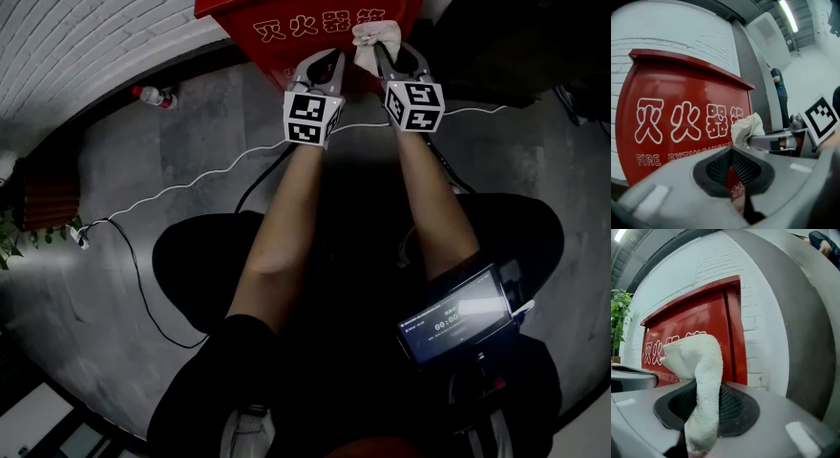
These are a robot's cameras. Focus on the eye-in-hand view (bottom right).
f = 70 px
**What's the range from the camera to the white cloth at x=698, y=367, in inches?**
3.3

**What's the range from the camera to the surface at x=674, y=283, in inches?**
20.8

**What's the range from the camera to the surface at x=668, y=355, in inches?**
3.7

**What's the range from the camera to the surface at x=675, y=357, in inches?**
3.7

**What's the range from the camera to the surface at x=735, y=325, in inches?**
4.7

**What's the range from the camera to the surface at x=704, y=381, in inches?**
3.1

